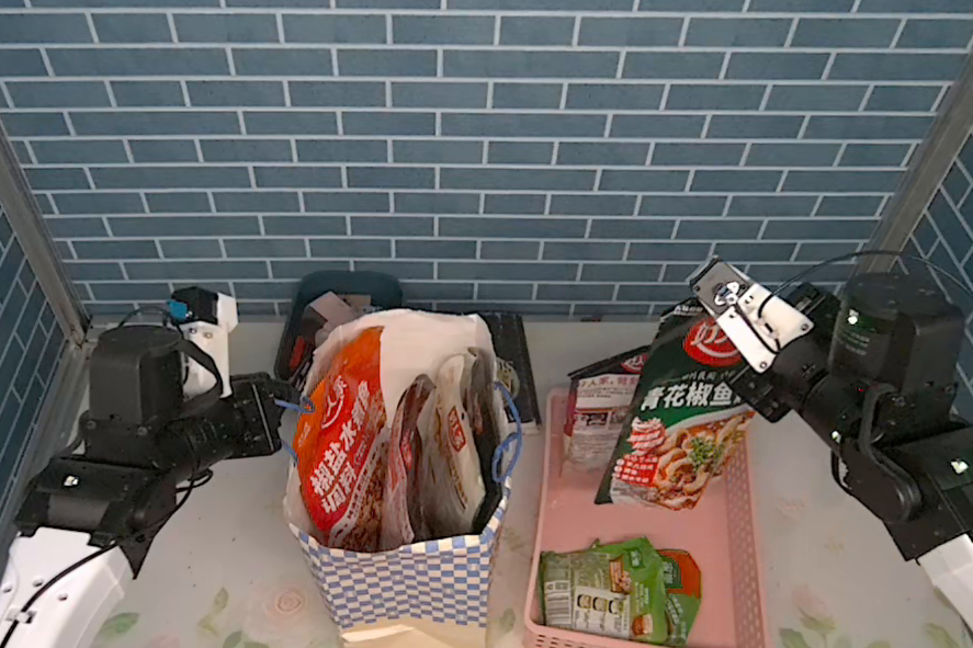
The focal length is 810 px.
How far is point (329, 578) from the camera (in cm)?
73.8
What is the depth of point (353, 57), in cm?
95.7
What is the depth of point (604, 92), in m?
0.992
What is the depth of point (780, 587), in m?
0.965
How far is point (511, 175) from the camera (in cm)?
108.8
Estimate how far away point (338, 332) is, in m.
0.855
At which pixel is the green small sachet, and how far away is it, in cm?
(637, 589), 90.6 cm
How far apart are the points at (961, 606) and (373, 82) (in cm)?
81.1
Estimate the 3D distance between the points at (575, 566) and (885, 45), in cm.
71.3
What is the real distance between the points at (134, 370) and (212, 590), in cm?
48.4
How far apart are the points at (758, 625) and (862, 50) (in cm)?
67.6
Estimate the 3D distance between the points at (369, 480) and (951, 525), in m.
0.590
